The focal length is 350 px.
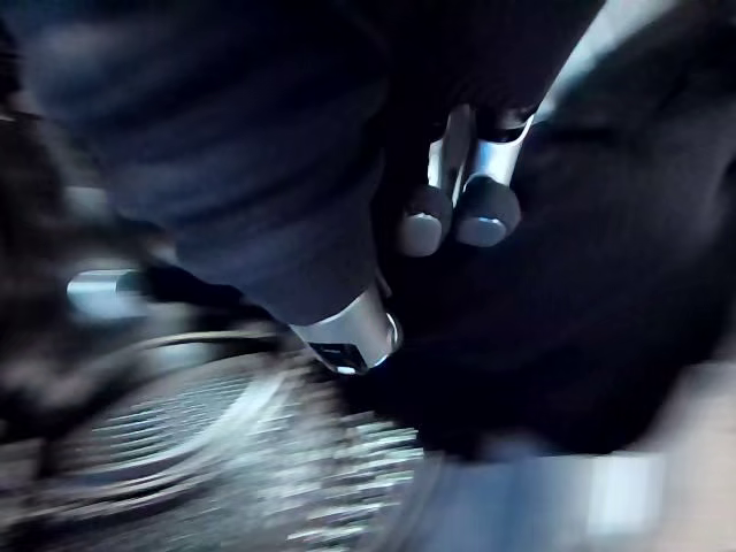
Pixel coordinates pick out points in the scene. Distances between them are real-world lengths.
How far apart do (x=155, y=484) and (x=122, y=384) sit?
0.041m

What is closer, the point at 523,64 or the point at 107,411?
the point at 523,64

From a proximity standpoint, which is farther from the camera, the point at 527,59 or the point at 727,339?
the point at 727,339

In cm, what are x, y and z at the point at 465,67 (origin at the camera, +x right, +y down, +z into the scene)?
(2.5, -5.2, 8.2)

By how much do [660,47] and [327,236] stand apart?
116 millimetres

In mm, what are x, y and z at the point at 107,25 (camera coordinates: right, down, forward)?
(-28, -29, 38)

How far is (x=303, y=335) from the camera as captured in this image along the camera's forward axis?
0.281 feet

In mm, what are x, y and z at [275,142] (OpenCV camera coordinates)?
(-11, -20, 47)

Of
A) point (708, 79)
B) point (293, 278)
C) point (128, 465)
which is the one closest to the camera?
point (293, 278)

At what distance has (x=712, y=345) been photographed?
0.558 ft

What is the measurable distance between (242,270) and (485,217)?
8.8 centimetres

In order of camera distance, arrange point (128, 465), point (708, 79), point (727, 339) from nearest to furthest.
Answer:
1. point (708, 79)
2. point (128, 465)
3. point (727, 339)

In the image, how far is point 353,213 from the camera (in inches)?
2.48

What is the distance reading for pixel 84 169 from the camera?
0.380ft

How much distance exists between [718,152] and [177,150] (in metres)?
0.213

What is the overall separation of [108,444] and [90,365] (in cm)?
3.1

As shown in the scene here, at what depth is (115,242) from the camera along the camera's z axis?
130 mm

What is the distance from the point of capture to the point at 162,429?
0.136 meters

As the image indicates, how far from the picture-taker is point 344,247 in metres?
0.066

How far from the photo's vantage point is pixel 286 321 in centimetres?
8.1

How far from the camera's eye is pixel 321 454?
0.143 metres

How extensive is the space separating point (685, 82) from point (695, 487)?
0.187 m

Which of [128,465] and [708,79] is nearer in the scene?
[708,79]
